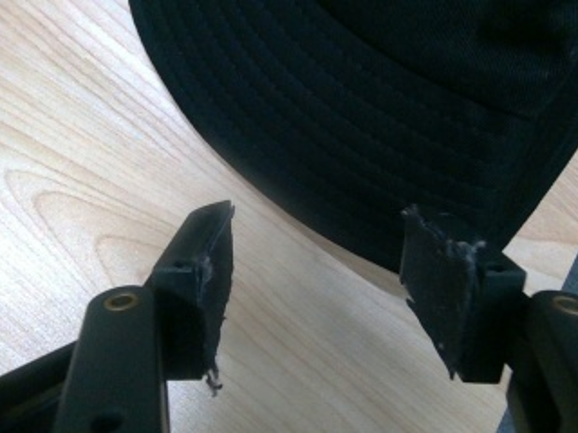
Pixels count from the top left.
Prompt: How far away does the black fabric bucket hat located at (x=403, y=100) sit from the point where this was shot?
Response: The camera is 16.7 cm from the black fabric bucket hat located at (x=403, y=100).

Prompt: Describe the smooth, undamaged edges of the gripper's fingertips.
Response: The fingertip edges aren't smooth; they look worn and ragged, with bits of material fraying off.

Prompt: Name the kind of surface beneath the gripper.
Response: A light wood-grain surface

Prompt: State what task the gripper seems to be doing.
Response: Probably reaching to pick up a hat

